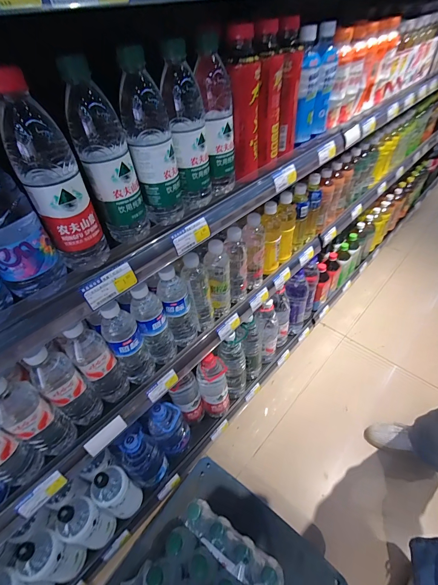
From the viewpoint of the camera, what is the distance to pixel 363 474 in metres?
0.956

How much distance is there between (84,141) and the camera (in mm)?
358

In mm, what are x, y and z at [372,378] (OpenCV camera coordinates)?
(662, 369, 1232)

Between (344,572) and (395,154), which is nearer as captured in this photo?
(344,572)

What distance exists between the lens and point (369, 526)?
0.867 meters

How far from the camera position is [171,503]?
0.816 m

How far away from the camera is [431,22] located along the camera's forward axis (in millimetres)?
850

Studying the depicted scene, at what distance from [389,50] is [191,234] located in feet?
2.448

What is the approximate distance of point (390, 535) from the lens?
845 mm

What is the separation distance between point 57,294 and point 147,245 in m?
0.145

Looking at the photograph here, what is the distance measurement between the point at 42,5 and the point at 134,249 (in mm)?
269

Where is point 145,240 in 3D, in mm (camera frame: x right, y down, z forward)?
(-116, -81, 450)

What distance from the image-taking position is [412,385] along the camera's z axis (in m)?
1.182

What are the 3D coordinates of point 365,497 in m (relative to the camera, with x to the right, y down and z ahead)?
(0.468, 0.657, 0.918)

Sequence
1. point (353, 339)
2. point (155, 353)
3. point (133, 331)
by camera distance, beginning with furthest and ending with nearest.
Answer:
point (353, 339) → point (155, 353) → point (133, 331)

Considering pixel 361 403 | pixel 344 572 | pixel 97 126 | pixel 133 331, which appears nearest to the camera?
pixel 97 126

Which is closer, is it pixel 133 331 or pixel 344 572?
pixel 133 331

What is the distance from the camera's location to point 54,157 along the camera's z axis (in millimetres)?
328

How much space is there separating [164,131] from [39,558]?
2.883ft

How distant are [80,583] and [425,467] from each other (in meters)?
1.046

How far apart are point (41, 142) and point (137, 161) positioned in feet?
0.399

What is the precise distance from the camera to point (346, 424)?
1146 millimetres

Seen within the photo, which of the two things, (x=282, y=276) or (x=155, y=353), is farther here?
(x=282, y=276)
